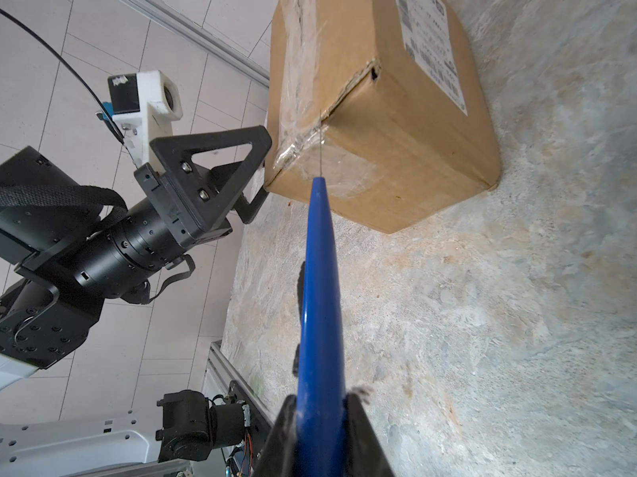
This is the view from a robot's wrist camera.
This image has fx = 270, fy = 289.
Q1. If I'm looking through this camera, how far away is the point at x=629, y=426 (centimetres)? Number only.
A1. 14.3

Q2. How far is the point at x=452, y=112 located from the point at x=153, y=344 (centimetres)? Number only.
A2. 77.0

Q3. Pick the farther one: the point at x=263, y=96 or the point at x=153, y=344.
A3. point at x=263, y=96

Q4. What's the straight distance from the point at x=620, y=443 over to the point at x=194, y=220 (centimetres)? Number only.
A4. 28.8

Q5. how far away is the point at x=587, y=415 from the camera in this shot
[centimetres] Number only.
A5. 15.6

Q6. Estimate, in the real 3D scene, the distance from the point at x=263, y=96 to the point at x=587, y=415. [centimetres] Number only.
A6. 89.8

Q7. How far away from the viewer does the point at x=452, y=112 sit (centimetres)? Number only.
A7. 19.4

